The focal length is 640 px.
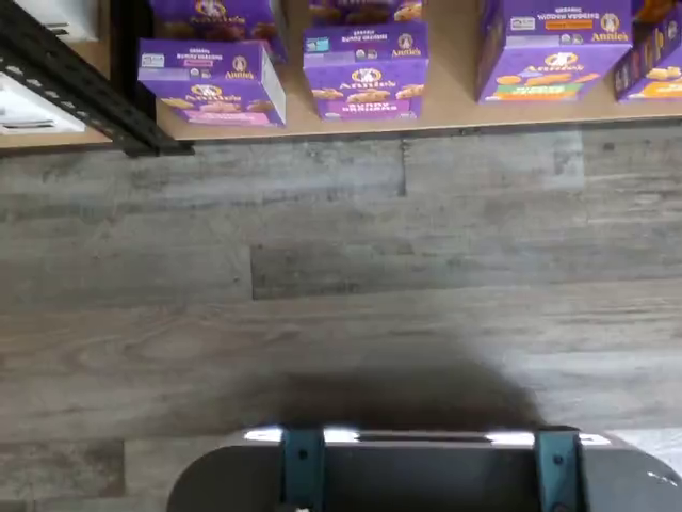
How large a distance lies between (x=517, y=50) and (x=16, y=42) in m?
0.502

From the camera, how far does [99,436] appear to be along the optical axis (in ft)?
3.156

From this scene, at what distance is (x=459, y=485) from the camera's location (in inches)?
23.62

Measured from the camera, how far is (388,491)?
0.604 meters

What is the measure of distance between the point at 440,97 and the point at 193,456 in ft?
2.066

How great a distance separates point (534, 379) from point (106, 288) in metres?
0.652

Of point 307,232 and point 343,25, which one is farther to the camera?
point 307,232

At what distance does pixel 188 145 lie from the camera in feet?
3.176

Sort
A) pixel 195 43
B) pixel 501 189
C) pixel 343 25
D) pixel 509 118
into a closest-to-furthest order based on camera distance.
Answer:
pixel 195 43
pixel 343 25
pixel 509 118
pixel 501 189

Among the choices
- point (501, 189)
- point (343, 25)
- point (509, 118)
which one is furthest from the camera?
point (501, 189)

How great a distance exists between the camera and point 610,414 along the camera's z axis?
36.27 inches

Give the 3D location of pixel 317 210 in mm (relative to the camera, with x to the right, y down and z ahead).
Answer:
(-50, -86, 971)

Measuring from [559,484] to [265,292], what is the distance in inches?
20.37

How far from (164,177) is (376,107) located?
1.181ft

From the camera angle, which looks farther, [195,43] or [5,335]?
[5,335]

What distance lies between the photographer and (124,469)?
95.6cm

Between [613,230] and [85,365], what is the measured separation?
2.650ft

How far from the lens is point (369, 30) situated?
709mm

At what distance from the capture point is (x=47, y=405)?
0.971m

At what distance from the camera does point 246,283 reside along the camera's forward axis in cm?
96.9

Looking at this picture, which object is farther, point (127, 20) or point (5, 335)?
point (5, 335)

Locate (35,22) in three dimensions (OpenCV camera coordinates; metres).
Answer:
(-0.279, -0.216, 0.572)

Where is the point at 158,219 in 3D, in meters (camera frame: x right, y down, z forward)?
(-0.294, -0.074, 0.986)
